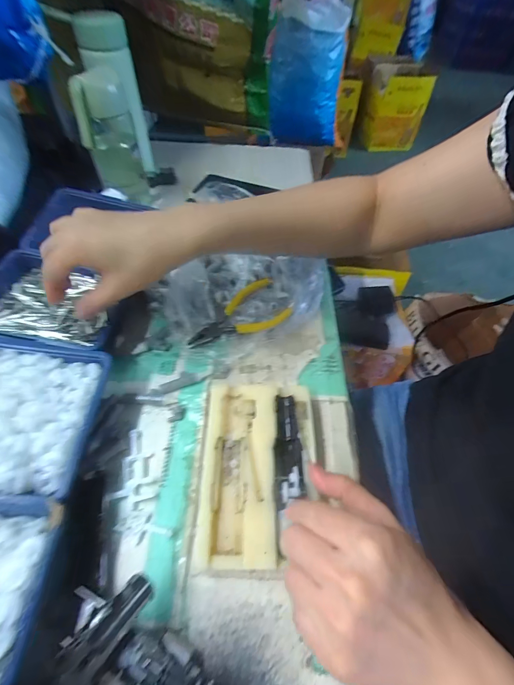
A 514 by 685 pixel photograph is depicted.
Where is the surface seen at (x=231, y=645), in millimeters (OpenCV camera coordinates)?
(-16, 193, 204)

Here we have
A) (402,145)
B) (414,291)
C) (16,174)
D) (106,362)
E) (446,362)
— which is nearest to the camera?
(106,362)

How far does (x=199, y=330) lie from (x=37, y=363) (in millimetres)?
143

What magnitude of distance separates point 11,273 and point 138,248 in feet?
0.585

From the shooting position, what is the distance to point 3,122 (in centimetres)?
40.2

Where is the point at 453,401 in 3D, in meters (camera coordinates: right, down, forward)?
(0.193, 0.058, 0.316)

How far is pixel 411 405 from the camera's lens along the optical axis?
1.272ft

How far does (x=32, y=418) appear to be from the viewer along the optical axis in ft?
0.775

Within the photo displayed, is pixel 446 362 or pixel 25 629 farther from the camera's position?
pixel 446 362

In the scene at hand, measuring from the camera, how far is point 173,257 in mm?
253

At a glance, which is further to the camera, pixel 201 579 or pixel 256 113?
pixel 256 113

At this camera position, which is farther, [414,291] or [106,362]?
[414,291]

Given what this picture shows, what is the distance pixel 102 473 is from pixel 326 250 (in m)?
0.283

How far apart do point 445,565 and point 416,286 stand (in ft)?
2.181

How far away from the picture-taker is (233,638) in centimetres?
20.7

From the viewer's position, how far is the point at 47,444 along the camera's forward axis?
0.759 feet

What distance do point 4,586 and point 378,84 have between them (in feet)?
8.498

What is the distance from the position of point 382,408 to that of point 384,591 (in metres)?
0.270

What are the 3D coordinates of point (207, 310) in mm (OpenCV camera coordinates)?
(-53, -34, 341)

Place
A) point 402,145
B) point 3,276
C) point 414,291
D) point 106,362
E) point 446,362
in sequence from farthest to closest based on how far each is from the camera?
point 402,145 → point 414,291 → point 446,362 → point 3,276 → point 106,362

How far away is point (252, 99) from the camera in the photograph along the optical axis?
695 mm

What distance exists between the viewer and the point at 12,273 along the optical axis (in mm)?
323

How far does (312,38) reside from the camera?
145.1cm
